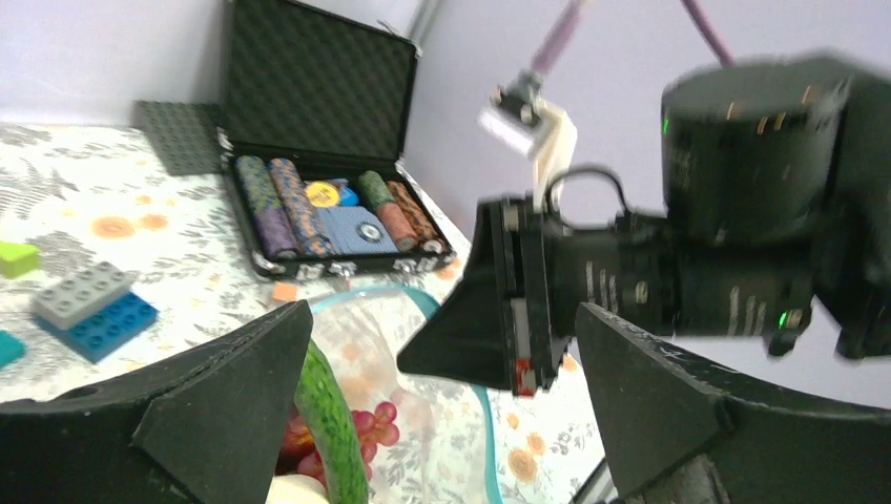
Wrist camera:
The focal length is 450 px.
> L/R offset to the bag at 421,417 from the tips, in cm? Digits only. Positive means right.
-2.7
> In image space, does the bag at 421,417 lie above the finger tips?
No.
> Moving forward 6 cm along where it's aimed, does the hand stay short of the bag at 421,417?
Yes.
